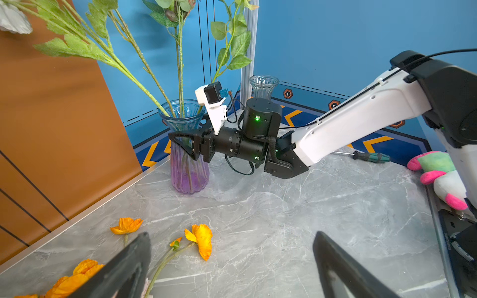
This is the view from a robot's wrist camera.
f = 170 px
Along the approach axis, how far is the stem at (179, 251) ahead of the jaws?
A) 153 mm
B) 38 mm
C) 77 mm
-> A
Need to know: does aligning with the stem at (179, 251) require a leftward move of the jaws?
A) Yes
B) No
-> A
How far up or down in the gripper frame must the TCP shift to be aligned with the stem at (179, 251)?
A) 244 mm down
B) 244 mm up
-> A
